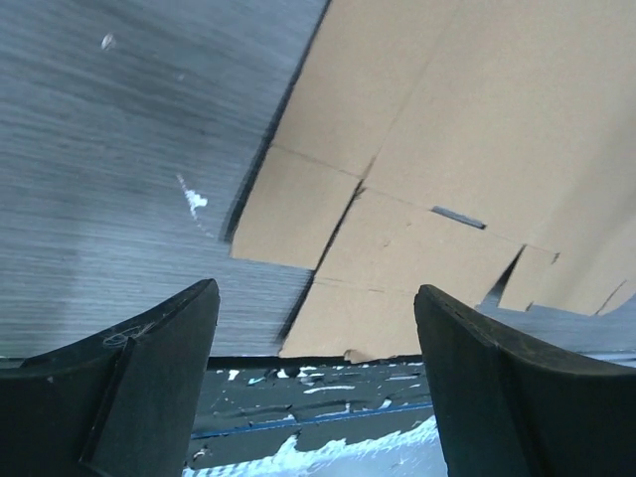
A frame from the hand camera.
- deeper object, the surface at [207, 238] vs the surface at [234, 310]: The surface at [234, 310]
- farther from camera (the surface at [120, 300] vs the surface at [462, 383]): The surface at [120, 300]
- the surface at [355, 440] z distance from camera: 37.4 centimetres
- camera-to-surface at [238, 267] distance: 20.9 centimetres
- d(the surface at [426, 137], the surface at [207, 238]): 12.9 centimetres
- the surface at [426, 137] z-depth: 21.3 centimetres
